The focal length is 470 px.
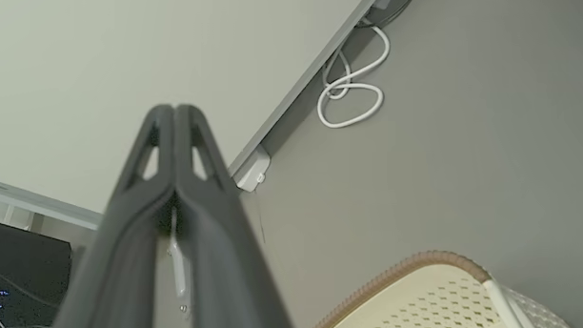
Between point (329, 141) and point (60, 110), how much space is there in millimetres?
492

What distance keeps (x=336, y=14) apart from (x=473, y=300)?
474 mm

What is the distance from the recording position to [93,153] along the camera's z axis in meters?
0.869

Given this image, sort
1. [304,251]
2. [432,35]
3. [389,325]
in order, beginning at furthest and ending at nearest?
[304,251], [432,35], [389,325]

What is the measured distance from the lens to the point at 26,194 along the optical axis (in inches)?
35.52

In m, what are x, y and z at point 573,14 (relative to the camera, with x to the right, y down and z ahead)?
(0.319, -0.172, 0.588)

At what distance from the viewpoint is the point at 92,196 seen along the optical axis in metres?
0.950

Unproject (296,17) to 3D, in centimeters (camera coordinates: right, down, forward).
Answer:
(1.1, -24.2, 77.2)

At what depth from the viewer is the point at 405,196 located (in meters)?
0.708

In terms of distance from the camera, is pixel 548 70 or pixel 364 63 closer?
pixel 548 70

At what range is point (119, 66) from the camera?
0.748 metres

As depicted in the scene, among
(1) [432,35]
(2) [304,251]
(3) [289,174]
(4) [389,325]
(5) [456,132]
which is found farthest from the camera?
(3) [289,174]

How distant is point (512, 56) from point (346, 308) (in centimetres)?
37.6

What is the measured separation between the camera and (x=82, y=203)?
0.957m

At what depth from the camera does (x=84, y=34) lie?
2.263 ft

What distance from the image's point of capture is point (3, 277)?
1857mm

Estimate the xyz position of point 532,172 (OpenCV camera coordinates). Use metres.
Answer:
(0.257, 0.005, 0.581)

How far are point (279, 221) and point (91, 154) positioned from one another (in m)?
0.386

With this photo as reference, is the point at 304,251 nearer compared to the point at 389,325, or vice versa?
the point at 389,325

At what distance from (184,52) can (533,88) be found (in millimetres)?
490

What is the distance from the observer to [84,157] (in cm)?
87.0

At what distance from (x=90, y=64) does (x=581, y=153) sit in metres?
0.671

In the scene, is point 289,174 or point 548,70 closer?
point 548,70
